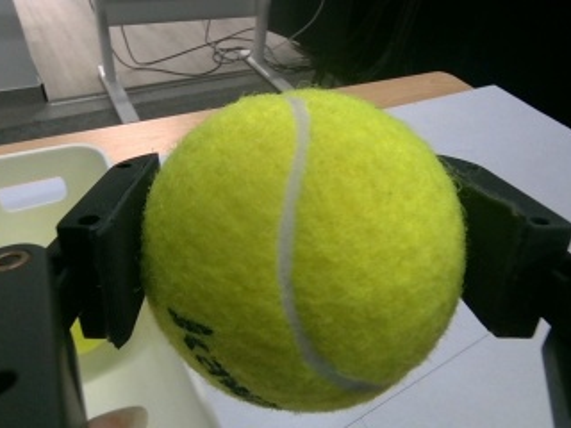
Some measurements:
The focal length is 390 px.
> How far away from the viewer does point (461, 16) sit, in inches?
54.9 inches
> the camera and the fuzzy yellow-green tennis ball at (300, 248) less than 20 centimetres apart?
yes
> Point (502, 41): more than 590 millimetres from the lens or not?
yes
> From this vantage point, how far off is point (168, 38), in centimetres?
226.5 centimetres
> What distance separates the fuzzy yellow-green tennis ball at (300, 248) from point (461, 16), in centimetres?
162.8 centimetres
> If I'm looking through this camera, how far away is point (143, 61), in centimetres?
200.6 centimetres
